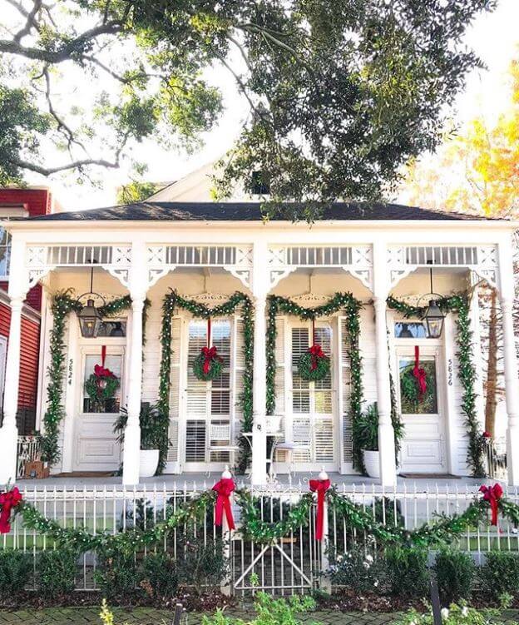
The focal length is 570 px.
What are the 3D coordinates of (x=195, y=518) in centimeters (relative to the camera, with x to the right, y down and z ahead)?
(-65, 211, 580)

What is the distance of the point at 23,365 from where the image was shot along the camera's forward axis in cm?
1116

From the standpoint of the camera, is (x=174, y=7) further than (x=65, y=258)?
No

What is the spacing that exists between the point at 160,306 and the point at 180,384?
4.97 ft

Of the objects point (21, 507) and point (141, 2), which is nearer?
point (21, 507)

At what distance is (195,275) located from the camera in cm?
1073

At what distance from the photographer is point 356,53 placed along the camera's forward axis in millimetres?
7527

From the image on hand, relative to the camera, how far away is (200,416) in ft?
34.6

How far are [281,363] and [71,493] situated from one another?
16.9ft

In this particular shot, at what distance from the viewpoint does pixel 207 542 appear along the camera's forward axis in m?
5.73

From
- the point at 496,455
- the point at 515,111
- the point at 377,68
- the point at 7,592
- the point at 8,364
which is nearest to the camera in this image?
the point at 7,592

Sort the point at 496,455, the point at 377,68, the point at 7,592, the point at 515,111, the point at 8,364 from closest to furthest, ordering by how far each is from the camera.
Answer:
the point at 7,592 → the point at 377,68 → the point at 8,364 → the point at 496,455 → the point at 515,111

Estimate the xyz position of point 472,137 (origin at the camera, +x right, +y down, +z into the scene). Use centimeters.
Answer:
(714, -585, 1892)

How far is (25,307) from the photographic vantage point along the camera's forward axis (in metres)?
10.9

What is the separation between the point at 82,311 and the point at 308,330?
4164 millimetres

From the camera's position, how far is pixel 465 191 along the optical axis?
19.6 m

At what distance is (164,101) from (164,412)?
8.11 meters

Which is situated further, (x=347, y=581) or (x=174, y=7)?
(x=174, y=7)

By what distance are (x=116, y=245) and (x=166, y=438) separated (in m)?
3.66

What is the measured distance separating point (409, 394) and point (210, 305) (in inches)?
161

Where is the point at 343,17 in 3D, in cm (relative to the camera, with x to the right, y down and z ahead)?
(107, -373, 716)

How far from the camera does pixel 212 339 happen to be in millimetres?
10766

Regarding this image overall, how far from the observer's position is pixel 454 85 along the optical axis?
292 inches
